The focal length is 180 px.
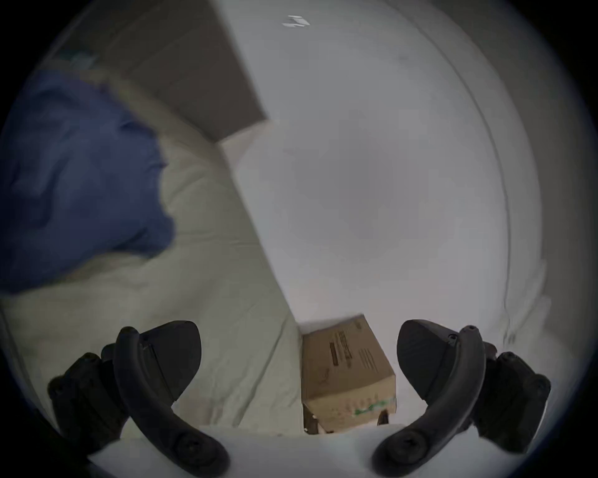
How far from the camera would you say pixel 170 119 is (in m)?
0.42

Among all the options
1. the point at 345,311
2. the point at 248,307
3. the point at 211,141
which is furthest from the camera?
the point at 345,311

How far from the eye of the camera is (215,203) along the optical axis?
0.66 meters

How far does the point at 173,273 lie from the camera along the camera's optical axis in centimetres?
32.5

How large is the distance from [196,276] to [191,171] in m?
0.37

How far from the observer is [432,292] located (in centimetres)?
117.9

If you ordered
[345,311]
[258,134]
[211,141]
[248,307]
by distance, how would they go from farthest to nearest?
[345,311]
[258,134]
[211,141]
[248,307]

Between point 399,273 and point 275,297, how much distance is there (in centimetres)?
89.3

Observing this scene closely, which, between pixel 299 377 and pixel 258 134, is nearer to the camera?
pixel 299 377

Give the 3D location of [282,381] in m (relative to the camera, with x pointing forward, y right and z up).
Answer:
(0.644, -0.075, -0.656)

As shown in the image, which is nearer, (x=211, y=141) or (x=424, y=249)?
(x=211, y=141)

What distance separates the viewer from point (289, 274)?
3.823 feet

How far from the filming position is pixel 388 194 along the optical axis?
3.517ft

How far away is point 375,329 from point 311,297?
2.052 feet

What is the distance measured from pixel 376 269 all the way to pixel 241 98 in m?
1.31

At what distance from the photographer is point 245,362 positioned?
0.46 meters

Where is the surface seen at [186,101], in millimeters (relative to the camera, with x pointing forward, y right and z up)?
(485, -468, 577)

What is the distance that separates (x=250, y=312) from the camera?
2.114 feet

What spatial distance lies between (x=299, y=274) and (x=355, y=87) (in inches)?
55.99

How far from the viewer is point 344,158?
40.88 inches

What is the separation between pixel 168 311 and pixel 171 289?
50 mm

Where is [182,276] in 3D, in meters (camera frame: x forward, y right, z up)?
(0.350, -0.273, -0.086)

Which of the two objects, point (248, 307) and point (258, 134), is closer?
point (248, 307)
